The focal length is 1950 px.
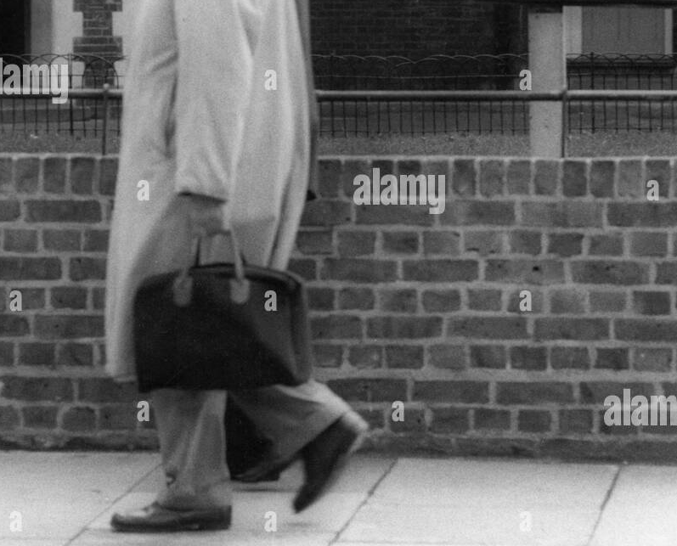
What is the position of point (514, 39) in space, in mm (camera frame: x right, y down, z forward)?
(1646, -2188, 18180)

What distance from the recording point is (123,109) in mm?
5681

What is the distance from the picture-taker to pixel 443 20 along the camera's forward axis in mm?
18353

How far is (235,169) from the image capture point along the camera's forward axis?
18.1 ft

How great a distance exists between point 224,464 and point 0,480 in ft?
3.82

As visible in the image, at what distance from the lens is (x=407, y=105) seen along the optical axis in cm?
1642

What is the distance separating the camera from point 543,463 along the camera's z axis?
22.8 feet

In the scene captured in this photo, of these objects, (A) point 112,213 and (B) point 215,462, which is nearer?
(B) point 215,462

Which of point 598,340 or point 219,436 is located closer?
point 219,436

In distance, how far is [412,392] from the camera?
703 centimetres

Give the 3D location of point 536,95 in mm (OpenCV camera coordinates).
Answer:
(705, -632, 6919)

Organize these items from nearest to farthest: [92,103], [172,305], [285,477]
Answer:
1. [172,305]
2. [285,477]
3. [92,103]

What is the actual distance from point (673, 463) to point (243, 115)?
7.69 feet

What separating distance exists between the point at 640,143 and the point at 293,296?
7.83 m

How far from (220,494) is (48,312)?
1.55 m

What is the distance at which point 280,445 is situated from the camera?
5719mm

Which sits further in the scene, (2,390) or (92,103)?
(92,103)

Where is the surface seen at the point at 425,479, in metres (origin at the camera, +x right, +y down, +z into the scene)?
(0.30, 0.71, 6.68)

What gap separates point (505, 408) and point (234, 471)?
3.80ft

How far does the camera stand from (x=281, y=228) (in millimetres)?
5862

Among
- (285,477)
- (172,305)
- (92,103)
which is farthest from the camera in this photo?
(92,103)

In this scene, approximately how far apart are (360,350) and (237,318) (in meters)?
1.66

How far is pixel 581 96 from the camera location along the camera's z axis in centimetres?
700
